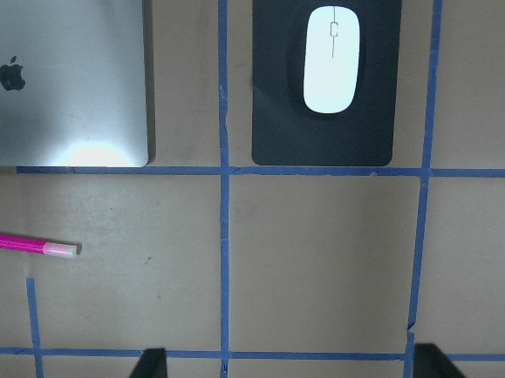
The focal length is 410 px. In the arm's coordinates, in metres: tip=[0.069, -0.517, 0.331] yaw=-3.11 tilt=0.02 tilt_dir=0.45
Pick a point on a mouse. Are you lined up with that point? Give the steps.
Mouse: at (331, 58)
Spot straight below the gripper: (272, 223)
Gap right in the picture ~ 0.067 m
Gap up in the picture ~ 0.186 m
Picture right, in the arm's axes = (cos(yaw), sin(yaw)) = (cos(-3.11), sin(-3.11)) = (-1.000, -0.032)
Picture up, in the arm's axes = (-sin(yaw), cos(yaw)) = (0.032, -1.000)
Move = gap right * picture right + gap up * picture up = 0.067 * (-1.000, -0.032) + 0.186 * (0.032, -1.000) = (-0.061, -0.188) m
New position = tip + move = (0.069, -0.517) + (-0.061, -0.188) = (0.008, -0.705) m
Distance to move = sqrt((-0.061)**2 + (-0.188)**2) = 0.198 m
Lined up (within 0.02 m)? 0.198 >= 0.02, so no
